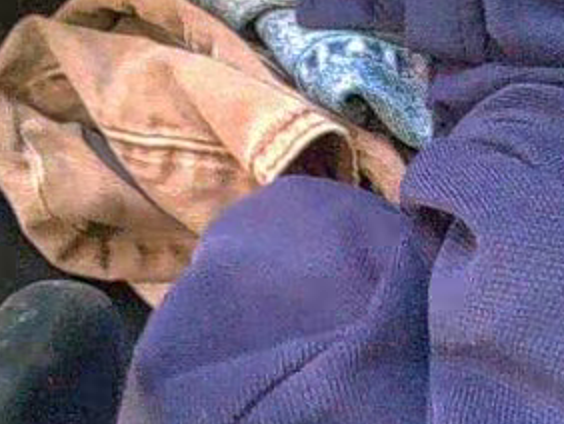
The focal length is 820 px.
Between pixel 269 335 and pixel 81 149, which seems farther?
pixel 81 149

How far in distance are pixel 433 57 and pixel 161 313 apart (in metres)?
0.092

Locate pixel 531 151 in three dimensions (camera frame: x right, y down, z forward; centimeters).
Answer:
(3.6, -0.9, 11.8)

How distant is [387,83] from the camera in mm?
176

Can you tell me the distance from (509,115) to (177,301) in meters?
0.058

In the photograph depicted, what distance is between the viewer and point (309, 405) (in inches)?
3.86

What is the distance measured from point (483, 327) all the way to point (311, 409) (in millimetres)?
23

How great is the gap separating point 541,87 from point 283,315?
53 millimetres

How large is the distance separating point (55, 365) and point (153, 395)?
0.100 feet

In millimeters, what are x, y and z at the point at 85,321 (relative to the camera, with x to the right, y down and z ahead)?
(-22, 12, 90)

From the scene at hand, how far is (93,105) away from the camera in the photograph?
20.9 centimetres

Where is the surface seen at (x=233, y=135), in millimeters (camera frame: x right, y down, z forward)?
(-11, -17, 186)

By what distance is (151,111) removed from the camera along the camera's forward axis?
0.201m

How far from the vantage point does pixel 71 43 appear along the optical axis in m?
0.216

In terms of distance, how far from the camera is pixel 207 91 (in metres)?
0.191

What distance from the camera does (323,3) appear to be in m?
0.193

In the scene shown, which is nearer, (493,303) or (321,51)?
(493,303)

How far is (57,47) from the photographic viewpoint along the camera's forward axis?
0.710 feet

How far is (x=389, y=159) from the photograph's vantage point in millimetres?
180

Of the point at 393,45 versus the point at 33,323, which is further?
the point at 393,45
